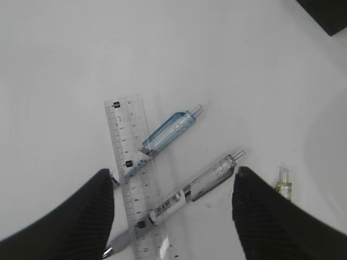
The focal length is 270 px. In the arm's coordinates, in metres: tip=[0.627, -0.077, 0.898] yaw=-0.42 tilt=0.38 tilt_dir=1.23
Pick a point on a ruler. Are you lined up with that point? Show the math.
Ruler: pixel (133, 179)
Spot straight below the gripper: (173, 143)
Offset right in the image ≈ -0.035 m
Offset up in the image ≈ -0.030 m
Image right, in the arm's axes = (cos(yaw), sin(yaw)) = (cos(-0.42), sin(-0.42)) = (0.913, -0.408)
Image up, in the arm's axes = (-sin(yaw), cos(yaw)) = (0.408, 0.913)
Move = offset right * image right + offset up * image up = -0.035 * (0.913, -0.408) + (-0.030) * (0.408, 0.913) = (-0.044, -0.013) m
Goal = tip + move = (0.627, -0.077) + (-0.044, -0.013) = (0.583, -0.090) m
Distance to move = sqrt((-0.044)^2 + (-0.013)^2) = 0.046 m
Lined up (within 0.02 m)? 0.046 >= 0.02, so no
